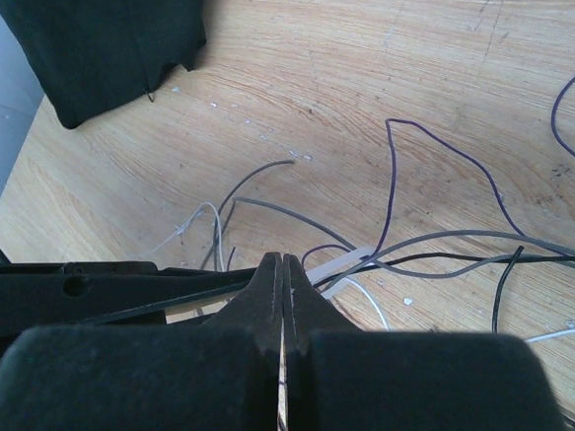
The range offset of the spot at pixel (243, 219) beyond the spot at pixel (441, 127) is 7.9 cm.
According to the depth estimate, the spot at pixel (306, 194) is 32.4 cm from the camera.
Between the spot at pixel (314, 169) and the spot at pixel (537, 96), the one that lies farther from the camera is the spot at pixel (314, 169).
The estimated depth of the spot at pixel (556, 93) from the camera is 24.1 cm.
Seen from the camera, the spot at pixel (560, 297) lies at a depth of 22.1 cm.
